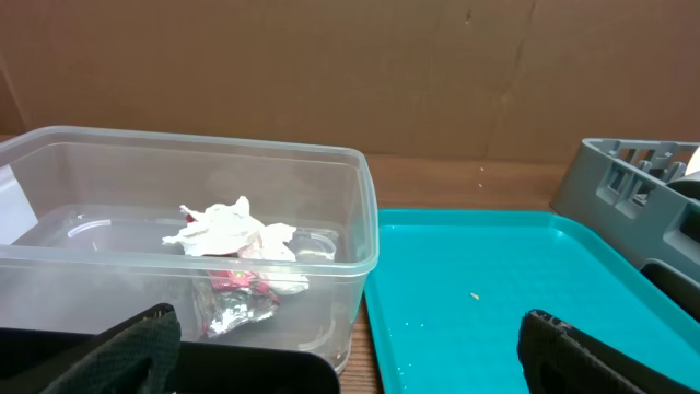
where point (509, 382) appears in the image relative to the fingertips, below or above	below
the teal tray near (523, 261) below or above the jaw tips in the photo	above
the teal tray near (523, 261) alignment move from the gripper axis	19.4 cm to the right, then 16.6 cm down
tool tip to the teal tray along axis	25.6 cm
